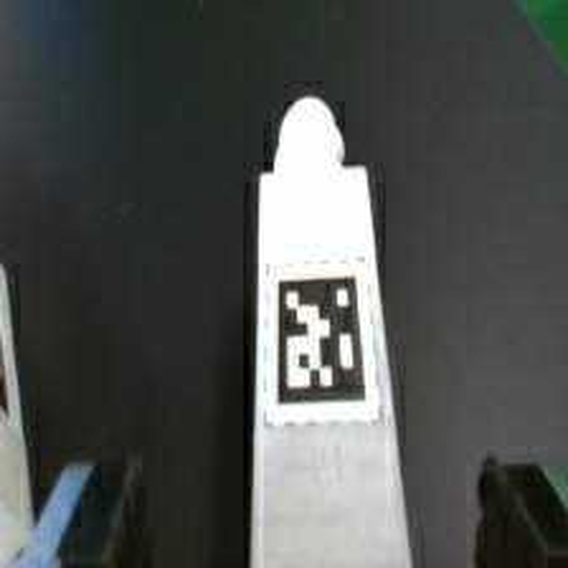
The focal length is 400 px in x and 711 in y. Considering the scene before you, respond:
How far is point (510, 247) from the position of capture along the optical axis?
140mm

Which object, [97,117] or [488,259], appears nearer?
[488,259]

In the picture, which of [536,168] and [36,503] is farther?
[536,168]

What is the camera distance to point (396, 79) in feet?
0.575

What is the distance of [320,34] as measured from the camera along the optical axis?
0.190 m

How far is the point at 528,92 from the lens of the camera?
0.168 meters

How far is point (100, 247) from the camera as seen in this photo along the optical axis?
5.81 inches

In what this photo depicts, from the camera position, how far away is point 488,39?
182 mm

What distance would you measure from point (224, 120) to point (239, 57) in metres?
0.026

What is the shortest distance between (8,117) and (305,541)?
0.575ft

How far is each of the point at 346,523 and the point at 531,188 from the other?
0.380ft

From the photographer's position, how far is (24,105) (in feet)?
0.589

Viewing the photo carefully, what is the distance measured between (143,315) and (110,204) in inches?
1.43

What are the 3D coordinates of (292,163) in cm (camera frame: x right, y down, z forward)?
(0.1, -2.1, 12.6)

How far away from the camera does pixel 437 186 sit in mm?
152

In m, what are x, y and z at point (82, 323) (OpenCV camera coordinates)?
(-0.069, 0.008, 0.135)

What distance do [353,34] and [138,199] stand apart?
106 mm

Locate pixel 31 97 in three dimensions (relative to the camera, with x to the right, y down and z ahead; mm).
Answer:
(-116, -46, 181)

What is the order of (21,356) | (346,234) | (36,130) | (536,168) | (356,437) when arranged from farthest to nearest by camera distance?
(36,130) → (536,168) → (21,356) → (346,234) → (356,437)

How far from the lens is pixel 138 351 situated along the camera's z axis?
0.429ft

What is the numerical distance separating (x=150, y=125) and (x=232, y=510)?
0.104 meters

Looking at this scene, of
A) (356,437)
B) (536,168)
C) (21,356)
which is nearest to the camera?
(356,437)
